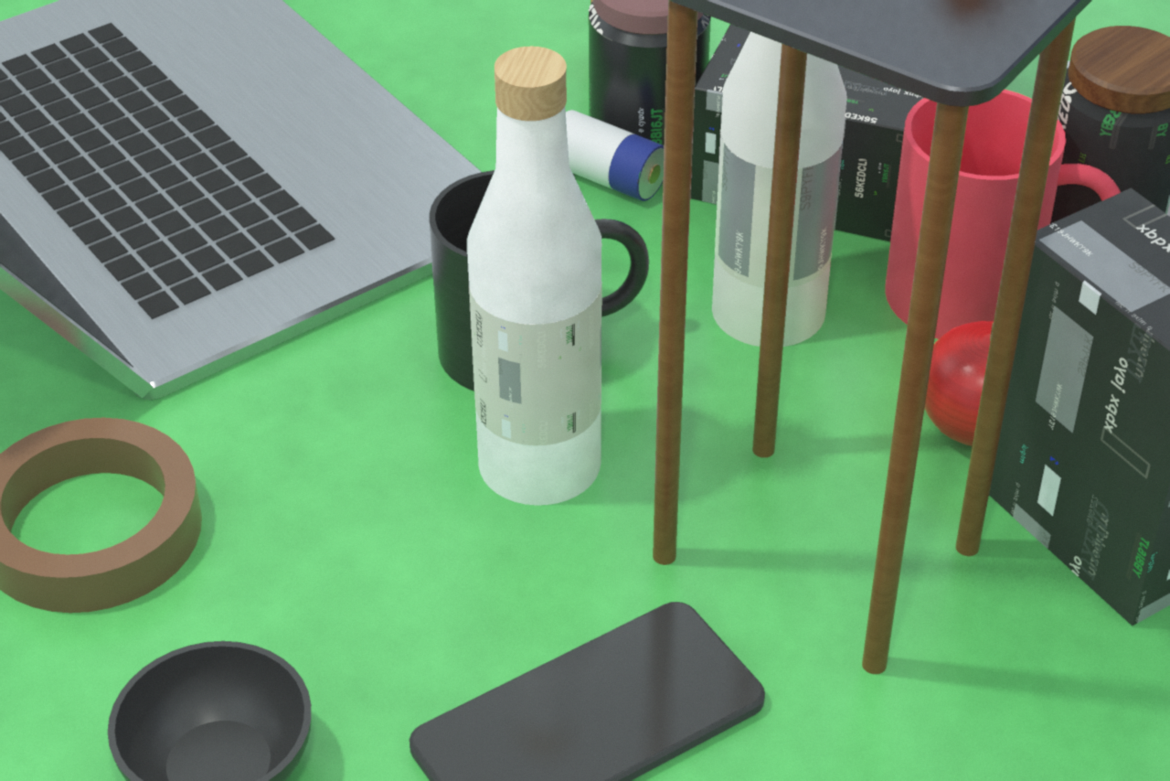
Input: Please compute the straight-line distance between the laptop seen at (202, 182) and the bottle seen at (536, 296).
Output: 32.8 cm
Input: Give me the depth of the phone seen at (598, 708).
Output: 91.3 cm
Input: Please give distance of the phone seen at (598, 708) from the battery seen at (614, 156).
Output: 37.2 cm
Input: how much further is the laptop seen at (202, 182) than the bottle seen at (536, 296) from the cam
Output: 25.5 cm
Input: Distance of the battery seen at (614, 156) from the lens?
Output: 117.2 cm
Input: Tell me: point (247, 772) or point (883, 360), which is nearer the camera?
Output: Point (247, 772)
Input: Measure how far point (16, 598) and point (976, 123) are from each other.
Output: 53.5 cm
